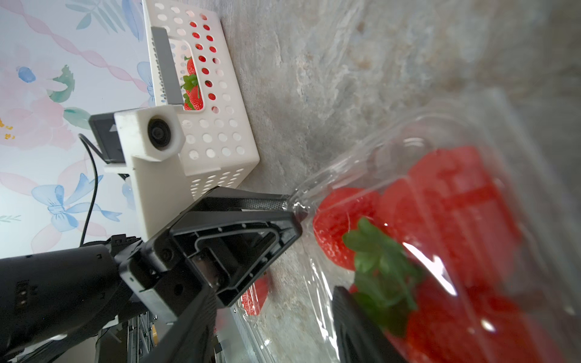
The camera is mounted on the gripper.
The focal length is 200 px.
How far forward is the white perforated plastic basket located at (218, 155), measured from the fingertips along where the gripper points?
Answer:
about 0.128 m
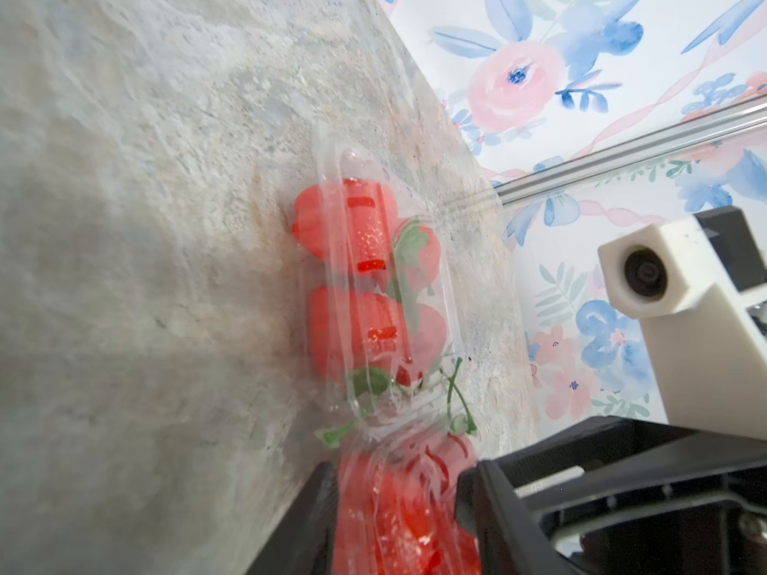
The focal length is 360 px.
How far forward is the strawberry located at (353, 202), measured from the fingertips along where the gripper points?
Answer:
about 0.076 m
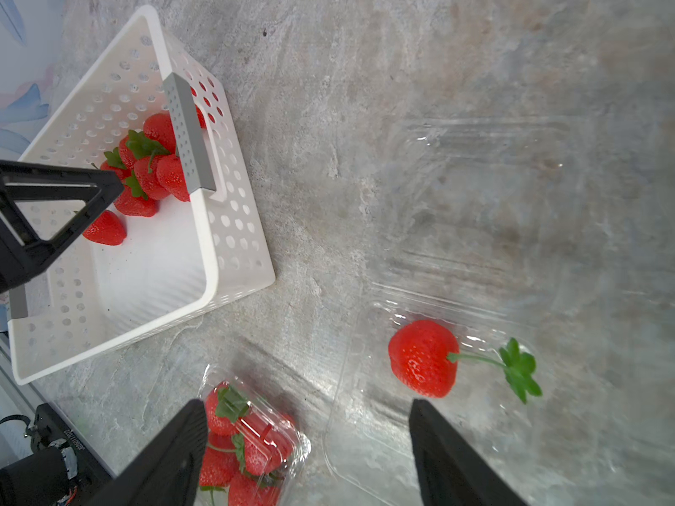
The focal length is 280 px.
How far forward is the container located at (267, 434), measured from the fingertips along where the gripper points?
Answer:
about 0.064 m
